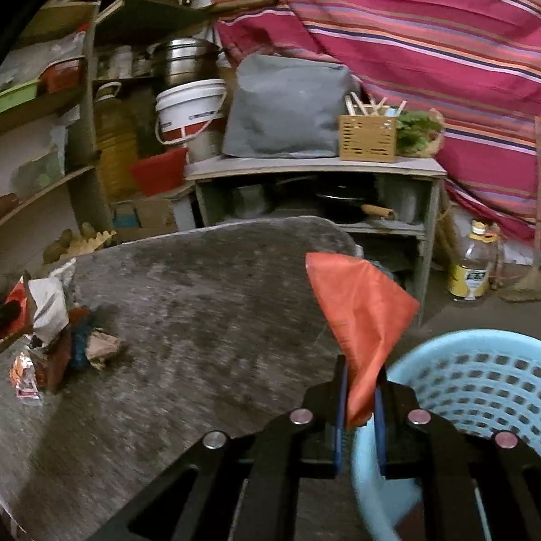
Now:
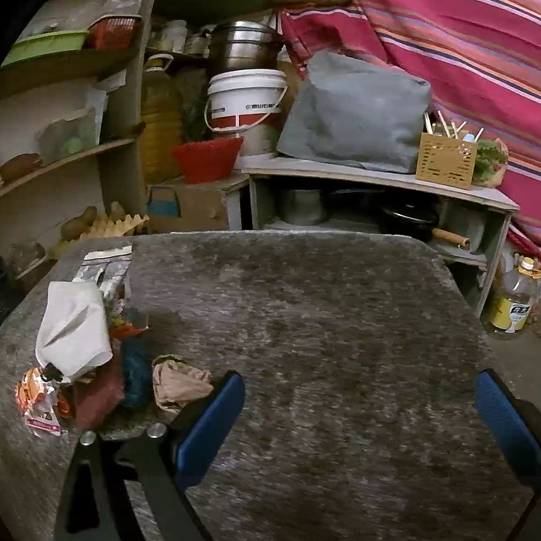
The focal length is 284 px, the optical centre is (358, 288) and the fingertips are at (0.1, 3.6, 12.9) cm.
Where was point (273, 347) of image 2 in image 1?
[167, 319]
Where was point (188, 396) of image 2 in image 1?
[101, 352]
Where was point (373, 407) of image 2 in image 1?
[215, 357]
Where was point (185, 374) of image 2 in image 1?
[105, 340]
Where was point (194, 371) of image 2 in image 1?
[111, 338]
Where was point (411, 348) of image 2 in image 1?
[258, 311]
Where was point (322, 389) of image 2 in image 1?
[187, 345]
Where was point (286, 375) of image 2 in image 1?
[169, 337]
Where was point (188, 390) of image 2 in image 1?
[101, 348]
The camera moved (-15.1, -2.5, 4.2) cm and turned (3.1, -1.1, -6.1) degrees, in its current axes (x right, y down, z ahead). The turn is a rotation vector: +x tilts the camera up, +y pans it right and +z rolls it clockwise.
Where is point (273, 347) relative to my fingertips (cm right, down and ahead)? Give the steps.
Same point in image 1: (167, 319)
Lens distortion: too large to triangulate
Depth by eye ≈ 24.3 cm
Right of the camera ≈ -7.6 cm
Down from the camera ≈ 5.3 cm
Offset = (right, down, depth) - fingertips = (-7.6, 5.3, 24.3) - (0.1, 3.6, 12.9) = (-7.7, 1.7, 11.4) cm
Between the fingers? no
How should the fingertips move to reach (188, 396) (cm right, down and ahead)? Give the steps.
Same point in image 1: (101, 352)
Lens distortion: too large to triangulate
Depth by eye ≈ 15.8 cm
Right of the camera ≈ -11.6 cm
Down from the camera ≈ 7.4 cm
Offset = (right, down, depth) - fingertips = (-11.6, 7.4, 15.8) - (0.1, 3.6, 12.9) = (-11.7, 3.8, 2.9) cm
Between the fingers? no
